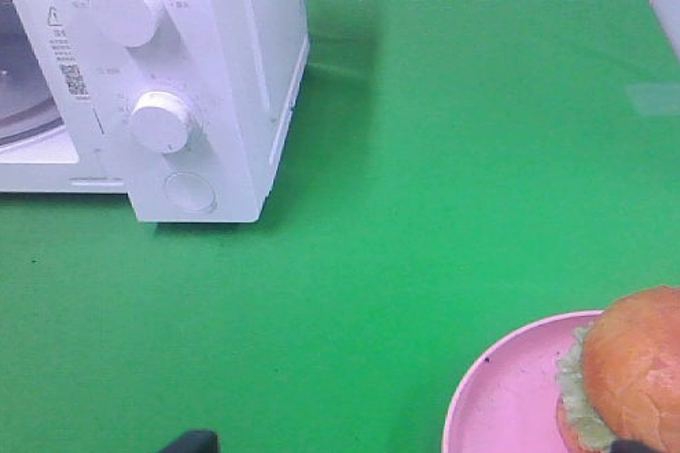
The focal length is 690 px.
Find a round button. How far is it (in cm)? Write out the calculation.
Position in the image: (188, 191)
Edge pixels: (166, 192), (213, 192)
Apparent size = 213 - 166 = 47 px
True size ≈ 3.3 cm
Distance = focal length * true size / apparent size = 690 * 3.3 / 47 = 48.4 cm
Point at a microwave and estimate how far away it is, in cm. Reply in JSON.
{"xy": [158, 102], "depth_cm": 43.4}
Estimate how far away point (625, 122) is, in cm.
63.3
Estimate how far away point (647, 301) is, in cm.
34.8
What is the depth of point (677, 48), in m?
0.714
